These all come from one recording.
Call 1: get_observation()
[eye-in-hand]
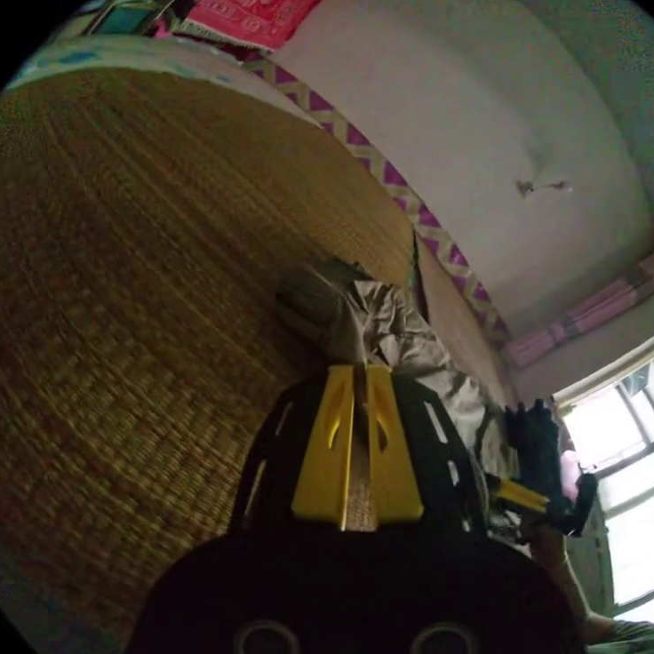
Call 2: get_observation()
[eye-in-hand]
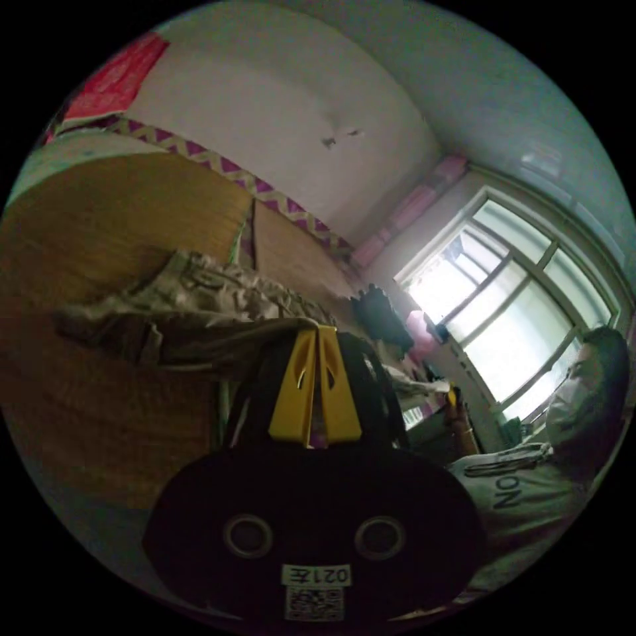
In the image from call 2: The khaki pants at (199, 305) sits 0.4 metres from the camera.
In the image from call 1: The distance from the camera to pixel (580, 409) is 1.4 metres.
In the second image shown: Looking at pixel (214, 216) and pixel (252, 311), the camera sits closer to pixel (252, 311).
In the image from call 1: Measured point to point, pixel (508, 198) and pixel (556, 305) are 1.3 metres apart.
